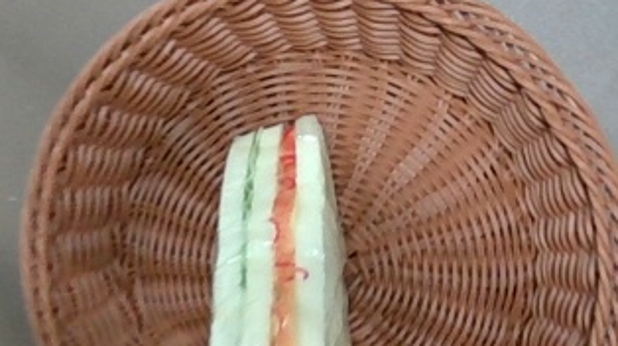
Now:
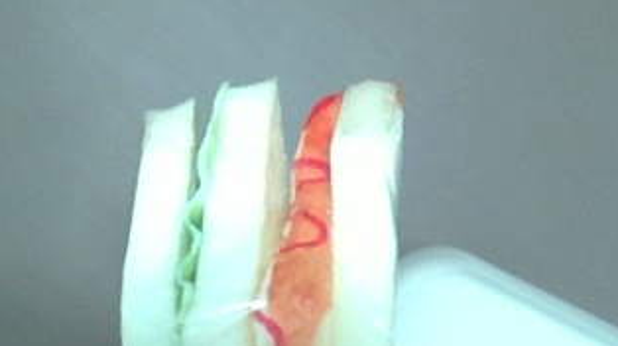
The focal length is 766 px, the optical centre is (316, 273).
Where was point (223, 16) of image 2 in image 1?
out of view
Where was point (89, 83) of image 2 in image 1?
out of view
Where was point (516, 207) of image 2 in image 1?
out of view
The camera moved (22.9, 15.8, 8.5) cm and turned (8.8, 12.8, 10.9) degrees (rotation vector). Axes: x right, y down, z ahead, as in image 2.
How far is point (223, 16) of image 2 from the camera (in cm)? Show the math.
In image 1: out of view, so can't triangulate
Estimated depth ≈ 34.6 cm
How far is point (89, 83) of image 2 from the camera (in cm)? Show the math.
In image 1: out of view, so can't triangulate
Estimated depth ≈ 34.1 cm
